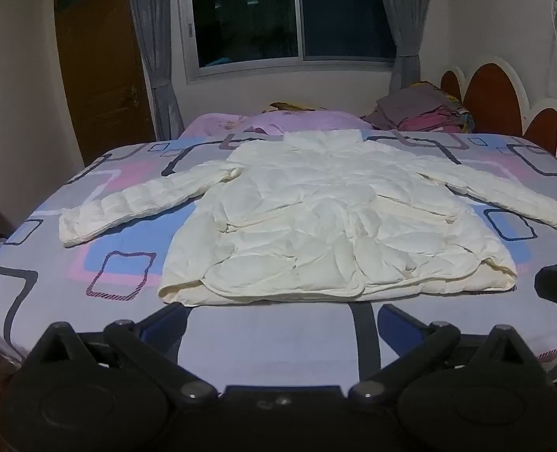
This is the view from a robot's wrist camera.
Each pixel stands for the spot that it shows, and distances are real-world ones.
**Find the distance between the point at (261, 61) and the point at (205, 350). Round it.**
207 centimeters

**Give a pixel on the headboard, and its distance along the optical axis in centimetres.**
(503, 95), 116 centimeters

**Estimate, in the real 3D scene, the distance from the point at (259, 242) to the point at (237, 209). Round it.**
10 centimeters

